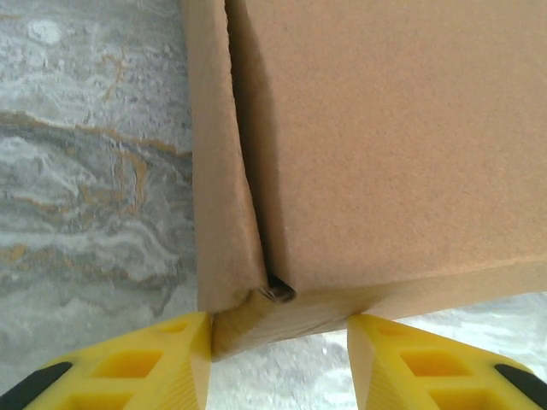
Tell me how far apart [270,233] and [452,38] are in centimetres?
8.4

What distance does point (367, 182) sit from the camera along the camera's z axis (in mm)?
73

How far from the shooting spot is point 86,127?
0.127 meters

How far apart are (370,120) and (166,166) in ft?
0.287

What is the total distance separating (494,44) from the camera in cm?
10.4

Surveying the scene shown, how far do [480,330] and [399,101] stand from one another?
0.161 m

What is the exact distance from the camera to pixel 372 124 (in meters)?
0.080

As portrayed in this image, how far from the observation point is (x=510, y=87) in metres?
0.098

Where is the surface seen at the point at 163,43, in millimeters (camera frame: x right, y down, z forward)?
(-50, -71, 145)

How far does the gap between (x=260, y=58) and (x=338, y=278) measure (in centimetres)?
5.3

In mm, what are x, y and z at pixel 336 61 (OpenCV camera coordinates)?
(15, -36, 84)

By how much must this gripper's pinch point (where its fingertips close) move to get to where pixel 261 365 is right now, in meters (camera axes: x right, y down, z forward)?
(-0.008, 0.030, 0.043)

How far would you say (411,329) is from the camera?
0.078 meters

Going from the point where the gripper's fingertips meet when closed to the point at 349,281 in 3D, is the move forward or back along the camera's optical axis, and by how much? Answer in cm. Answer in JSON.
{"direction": "back", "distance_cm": 2.9}

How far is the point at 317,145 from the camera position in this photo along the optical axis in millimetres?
74

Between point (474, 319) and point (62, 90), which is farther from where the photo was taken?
point (474, 319)

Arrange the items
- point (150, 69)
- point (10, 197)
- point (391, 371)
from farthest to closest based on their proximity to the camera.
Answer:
1. point (150, 69)
2. point (10, 197)
3. point (391, 371)

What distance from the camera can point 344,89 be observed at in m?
0.081

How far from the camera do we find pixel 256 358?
13.5cm

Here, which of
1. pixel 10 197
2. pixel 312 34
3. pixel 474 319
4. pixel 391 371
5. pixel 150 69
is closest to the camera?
pixel 391 371

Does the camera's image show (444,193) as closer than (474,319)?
Yes

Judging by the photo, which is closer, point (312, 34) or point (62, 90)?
point (312, 34)

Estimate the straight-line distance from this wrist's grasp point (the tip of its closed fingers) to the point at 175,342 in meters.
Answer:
0.032

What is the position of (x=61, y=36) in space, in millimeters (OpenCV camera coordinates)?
(-85, -66, 130)

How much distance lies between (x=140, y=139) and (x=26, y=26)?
58 millimetres

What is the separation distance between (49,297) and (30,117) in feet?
0.213

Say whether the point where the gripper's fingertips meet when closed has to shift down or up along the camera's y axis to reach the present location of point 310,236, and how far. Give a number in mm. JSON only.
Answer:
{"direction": "up", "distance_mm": 29}
